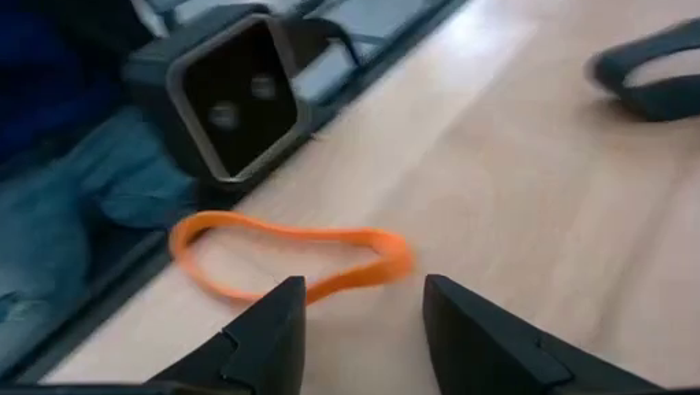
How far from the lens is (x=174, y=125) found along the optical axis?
0.131 m

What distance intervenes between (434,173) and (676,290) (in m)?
0.066

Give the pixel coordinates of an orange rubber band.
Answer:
(289,254)

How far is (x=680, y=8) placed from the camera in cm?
18.1

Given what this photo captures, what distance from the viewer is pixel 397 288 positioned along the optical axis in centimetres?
11.2

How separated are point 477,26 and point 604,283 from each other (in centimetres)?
13.5

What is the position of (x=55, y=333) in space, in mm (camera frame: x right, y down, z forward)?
(-86, 40, 122)

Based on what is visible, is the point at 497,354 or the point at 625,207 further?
the point at 625,207

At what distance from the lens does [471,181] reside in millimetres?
135

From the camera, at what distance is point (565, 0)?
0.204 m

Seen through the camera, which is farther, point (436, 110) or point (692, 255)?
point (436, 110)

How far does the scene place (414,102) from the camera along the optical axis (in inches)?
6.65

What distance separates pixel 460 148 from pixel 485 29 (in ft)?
0.262

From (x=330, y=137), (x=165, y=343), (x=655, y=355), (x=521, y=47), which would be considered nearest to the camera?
(x=655, y=355)

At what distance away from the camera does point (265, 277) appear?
0.402ft

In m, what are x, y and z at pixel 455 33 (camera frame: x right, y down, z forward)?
(0.046, -0.071, 0.200)

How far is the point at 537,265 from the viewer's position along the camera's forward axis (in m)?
0.111

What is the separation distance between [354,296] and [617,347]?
0.058 meters
